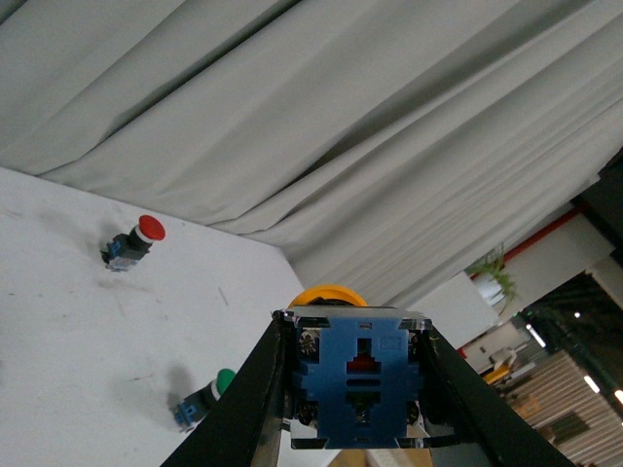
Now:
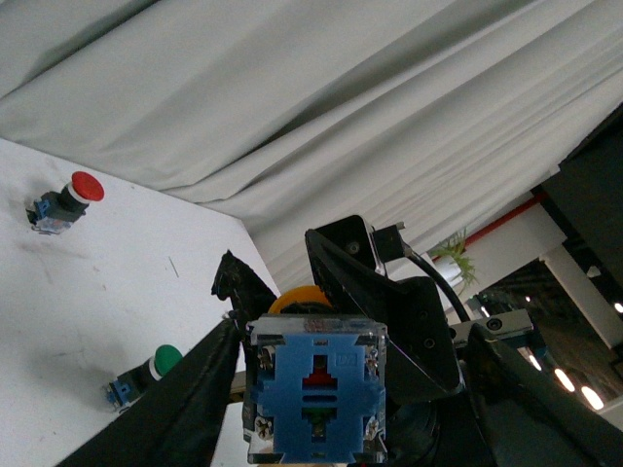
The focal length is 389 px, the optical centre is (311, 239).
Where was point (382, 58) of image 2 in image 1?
[408, 91]
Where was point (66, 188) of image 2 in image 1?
[134, 230]
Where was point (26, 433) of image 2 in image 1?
[114, 448]
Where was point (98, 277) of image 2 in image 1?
[161, 308]
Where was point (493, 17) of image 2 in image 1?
[514, 43]
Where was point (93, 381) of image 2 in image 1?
[163, 403]
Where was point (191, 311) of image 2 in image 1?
[241, 337]
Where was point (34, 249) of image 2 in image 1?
[108, 285]
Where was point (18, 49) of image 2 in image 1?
[98, 116]
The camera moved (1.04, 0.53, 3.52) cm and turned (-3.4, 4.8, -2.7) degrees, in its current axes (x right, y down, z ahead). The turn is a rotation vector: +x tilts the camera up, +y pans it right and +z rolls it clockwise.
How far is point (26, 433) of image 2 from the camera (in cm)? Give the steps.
In image 1: (114, 448)
Lens distortion: small
With the camera's turn undone = (114, 448) rotated by (3.4, -4.8, 2.7) degrees = (68, 418)
Parallax in x = 68 - 26 = 42 px
Pixels from centre = 68 - 311 = -243 px
Depth = (focal length * move right - pixels from centre * move ahead) / parallax = (389 * 1.04 - (-243) * 3.52) / 42 = (404.56 - (-855.36)) / 42 = 1259.92 / 42 = 30.0 cm
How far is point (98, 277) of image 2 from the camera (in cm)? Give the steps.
In image 1: (161, 308)
Lens distortion: small
With the camera's turn undone = (161, 308) rotated by (3.4, -4.8, 2.7) degrees = (121, 278)
Parallax in x = 121 - 98 = 23 px
Pixels from centre = 121 - 311 = -190 px
Depth = (focal length * move right - pixels from centre * move ahead) / parallax = (389 * 1.04 - (-190) * 3.52) / 23 = (404.56 - (-668.8)) / 23 = 1073.36 / 23 = 46.7 cm
